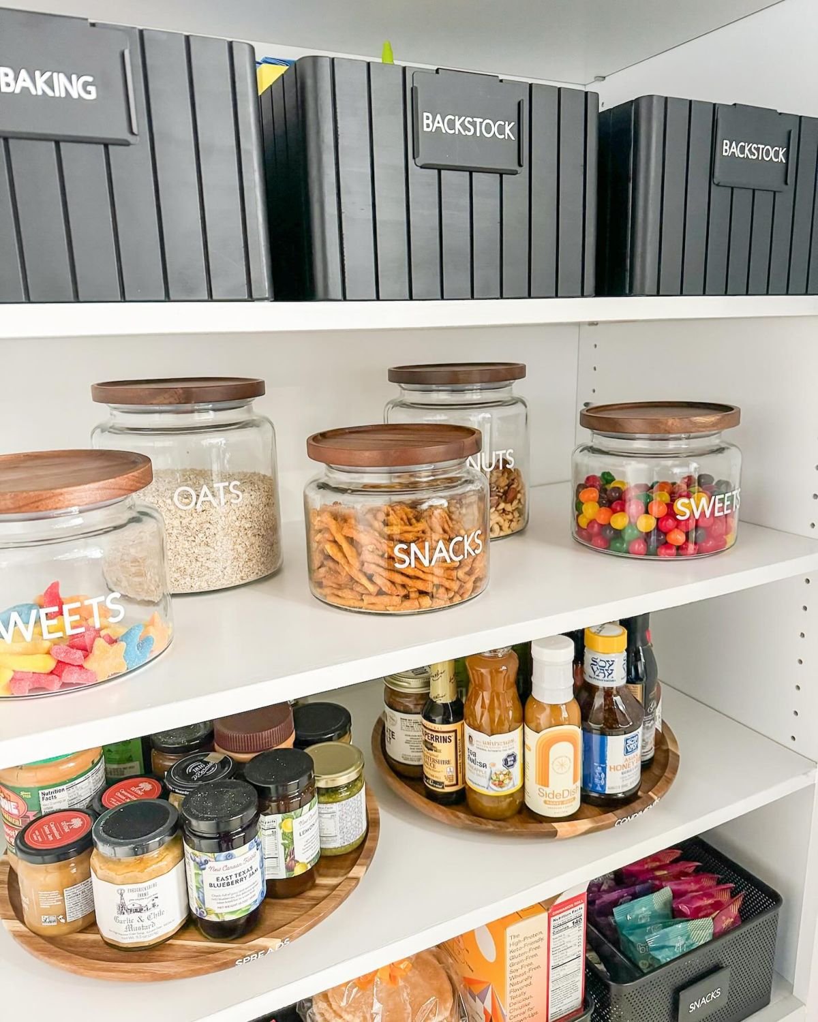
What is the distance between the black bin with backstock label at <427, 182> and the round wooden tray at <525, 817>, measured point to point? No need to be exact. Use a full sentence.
The 3D distance between the black bin with backstock label at <427, 182> and the round wooden tray at <525, 817> comes to 63 cm.
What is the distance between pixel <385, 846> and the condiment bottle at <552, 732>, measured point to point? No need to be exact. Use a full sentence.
The 3D distance between pixel <385, 846> and the condiment bottle at <552, 732> comes to 21 cm.
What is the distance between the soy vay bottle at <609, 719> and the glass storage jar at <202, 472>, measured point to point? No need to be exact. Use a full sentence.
The 3D distance between the soy vay bottle at <609, 719> and the glass storage jar at <202, 472> comes to 48 cm.
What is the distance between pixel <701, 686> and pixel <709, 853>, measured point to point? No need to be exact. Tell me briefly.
The 3D distance between pixel <701, 686> and pixel <709, 853> comes to 20 cm.
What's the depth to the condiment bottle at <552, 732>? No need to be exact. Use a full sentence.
Measured from the camera, the condiment bottle at <552, 732> is 112 cm away.
